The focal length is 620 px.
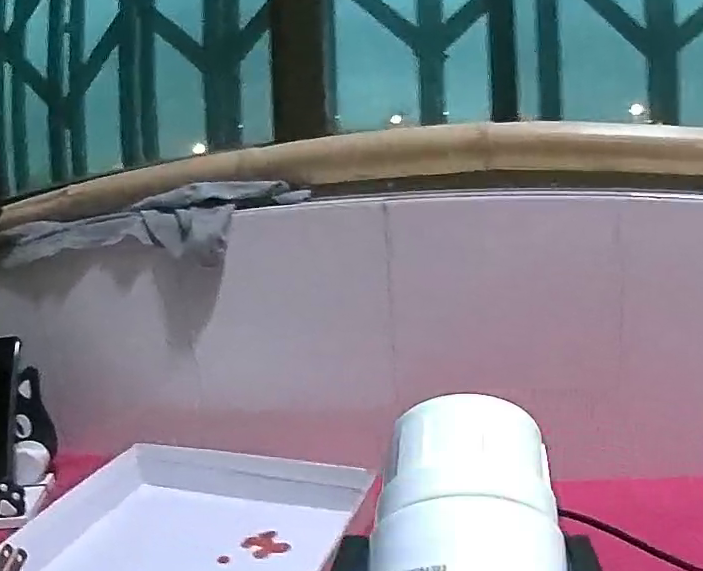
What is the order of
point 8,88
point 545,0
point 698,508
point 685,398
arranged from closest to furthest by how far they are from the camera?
point 698,508
point 685,398
point 545,0
point 8,88

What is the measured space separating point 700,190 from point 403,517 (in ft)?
1.605

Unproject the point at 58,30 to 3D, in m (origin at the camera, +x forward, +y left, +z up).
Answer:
(0.805, 0.453, 0.396)

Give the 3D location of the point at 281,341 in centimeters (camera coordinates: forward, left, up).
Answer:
(54.4, 6.2, -4.8)

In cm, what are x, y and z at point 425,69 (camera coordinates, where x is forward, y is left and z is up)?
(70.3, -7.9, 25.9)

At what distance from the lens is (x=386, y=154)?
524mm

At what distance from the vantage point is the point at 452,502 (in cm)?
9.3

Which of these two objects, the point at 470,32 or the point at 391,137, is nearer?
the point at 391,137

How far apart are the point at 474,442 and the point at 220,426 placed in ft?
1.663

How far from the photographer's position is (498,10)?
2.090 feet

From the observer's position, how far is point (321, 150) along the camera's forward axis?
53.8 centimetres

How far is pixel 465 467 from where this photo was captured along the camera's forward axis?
0.326ft

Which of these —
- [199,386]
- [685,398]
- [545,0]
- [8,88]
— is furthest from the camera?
[8,88]

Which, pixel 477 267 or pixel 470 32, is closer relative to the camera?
pixel 477 267

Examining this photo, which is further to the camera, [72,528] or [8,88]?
[8,88]

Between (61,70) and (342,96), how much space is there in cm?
44.1

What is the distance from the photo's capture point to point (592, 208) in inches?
18.06

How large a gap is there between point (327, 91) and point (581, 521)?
469mm

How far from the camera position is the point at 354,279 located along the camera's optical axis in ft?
1.698

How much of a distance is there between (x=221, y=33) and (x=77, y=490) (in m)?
0.563

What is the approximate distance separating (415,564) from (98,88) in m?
0.871

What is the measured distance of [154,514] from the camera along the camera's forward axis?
0.504 m

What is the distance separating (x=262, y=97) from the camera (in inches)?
29.21
